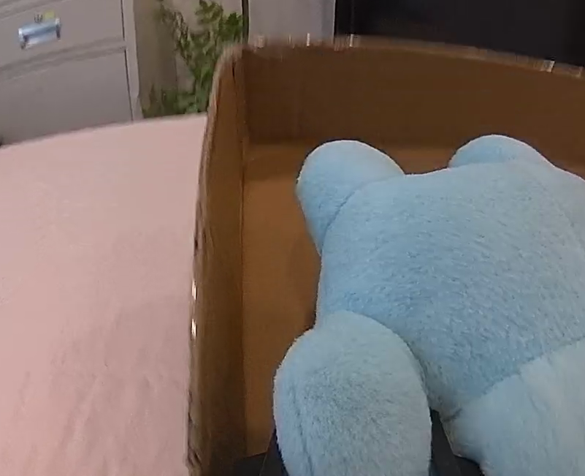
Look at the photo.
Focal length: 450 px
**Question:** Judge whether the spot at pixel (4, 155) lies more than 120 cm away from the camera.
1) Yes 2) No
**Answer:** 2)

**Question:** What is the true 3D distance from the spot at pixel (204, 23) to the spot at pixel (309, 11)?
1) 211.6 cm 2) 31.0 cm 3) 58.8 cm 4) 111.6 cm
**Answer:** 2)

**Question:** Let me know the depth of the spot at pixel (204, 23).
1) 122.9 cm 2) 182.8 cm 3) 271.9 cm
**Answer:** 1)

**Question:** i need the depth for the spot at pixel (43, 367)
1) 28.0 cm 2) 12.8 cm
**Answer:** 1)

